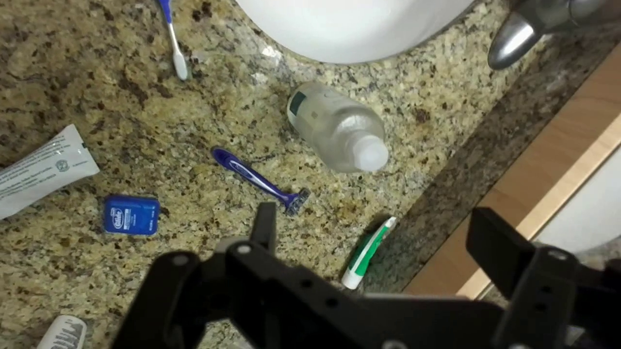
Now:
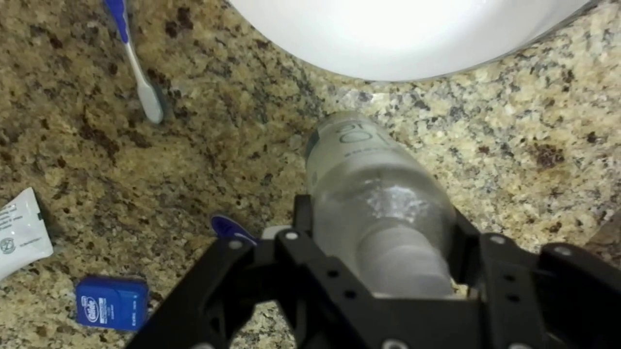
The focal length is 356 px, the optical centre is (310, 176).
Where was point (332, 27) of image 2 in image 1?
[301, 25]
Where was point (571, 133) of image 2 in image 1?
[434, 102]
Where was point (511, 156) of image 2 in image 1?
[402, 115]
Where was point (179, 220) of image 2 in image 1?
[187, 152]
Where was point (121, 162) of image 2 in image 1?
[148, 107]
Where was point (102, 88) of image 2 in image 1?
[140, 52]
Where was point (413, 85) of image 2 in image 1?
[348, 67]
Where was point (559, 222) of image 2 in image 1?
[427, 157]
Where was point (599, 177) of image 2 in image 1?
[448, 130]
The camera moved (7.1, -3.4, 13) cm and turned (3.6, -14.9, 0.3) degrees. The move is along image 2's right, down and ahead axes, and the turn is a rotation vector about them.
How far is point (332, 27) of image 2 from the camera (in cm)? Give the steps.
Same point in image 1: (301, 25)
Lens distortion: small
Without the rotation = (301, 25) rotated by (-3.6, 14.9, -0.3) degrees = (393, 47)
Shift in x = 393 - 332 = 61 px
Pixels from centre = 393 - 310 = 83 px
Depth = (focal length * move right - pixels from centre * move ahead) / shift = (356 * 7.1 - 83 * 13) / 61 = (2527.6 - 1079) / 61 = 1448.6 / 61 = 23.7 cm
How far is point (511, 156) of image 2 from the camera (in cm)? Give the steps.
Same point in image 1: (402, 115)
Lens distortion: small
Without the rotation = (402, 115) rotated by (-3.6, 14.9, -0.3) degrees = (509, 132)
Shift in y = 132 - 156 = -24 px
Pixels from centre = 132 - 176 = -44 px
Depth = (focal length * move down - pixels from centre * move ahead) / shift = (356 * (-3.4) - (-44) * 13) / (-24) = (-1210.4 - (-572)) / (-24) = -638.4 / (-24) = 26.6 cm
